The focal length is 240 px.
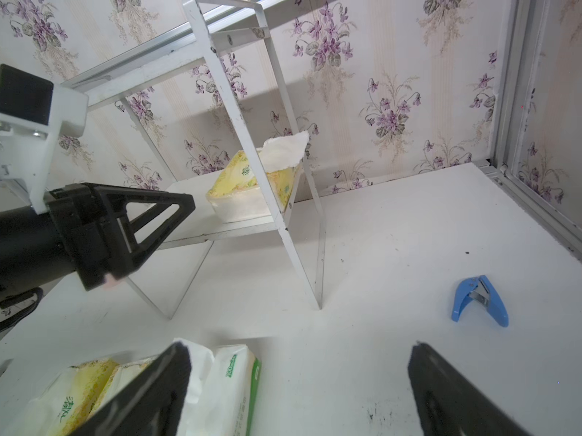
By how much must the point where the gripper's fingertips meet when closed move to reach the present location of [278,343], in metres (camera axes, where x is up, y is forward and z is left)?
(-0.118, 0.257, 0.019)

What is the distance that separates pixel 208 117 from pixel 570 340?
2.245 feet

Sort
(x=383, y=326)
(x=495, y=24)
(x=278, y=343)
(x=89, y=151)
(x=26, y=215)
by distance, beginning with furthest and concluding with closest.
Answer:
(x=89, y=151), (x=495, y=24), (x=278, y=343), (x=383, y=326), (x=26, y=215)

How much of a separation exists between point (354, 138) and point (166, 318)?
527mm

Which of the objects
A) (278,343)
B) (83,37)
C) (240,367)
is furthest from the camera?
(83,37)

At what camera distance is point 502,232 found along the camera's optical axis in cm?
36.9

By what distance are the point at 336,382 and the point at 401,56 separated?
551 millimetres

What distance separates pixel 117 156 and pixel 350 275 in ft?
2.21

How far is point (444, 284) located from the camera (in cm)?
33.8

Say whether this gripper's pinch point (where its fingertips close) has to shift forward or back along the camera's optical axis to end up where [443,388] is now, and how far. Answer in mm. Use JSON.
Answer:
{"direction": "back", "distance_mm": 23}

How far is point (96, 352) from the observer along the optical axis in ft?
1.49

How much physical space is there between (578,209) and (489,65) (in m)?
0.29

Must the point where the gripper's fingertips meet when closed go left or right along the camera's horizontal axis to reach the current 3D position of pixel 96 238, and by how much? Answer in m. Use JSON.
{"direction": "left", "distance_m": 0.150}

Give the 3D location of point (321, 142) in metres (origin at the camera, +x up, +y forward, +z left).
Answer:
(0.168, 0.586, -0.074)

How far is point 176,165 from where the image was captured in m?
0.68

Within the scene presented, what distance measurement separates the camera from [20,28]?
0.51m

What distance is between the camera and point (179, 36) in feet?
1.50

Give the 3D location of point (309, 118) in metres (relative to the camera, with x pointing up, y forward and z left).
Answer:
(0.213, 0.560, -0.044)

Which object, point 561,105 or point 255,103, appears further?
point 255,103

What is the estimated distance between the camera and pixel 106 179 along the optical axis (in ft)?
2.33

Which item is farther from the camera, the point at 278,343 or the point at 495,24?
the point at 495,24

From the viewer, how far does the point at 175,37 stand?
459 millimetres

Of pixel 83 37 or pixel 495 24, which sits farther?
pixel 83 37

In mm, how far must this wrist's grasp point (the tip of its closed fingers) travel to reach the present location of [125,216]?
191

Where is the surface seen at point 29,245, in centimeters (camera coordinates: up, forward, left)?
(-1.8, 17.8, 18.7)

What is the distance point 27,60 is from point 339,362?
0.84 metres

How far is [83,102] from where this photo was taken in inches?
7.93
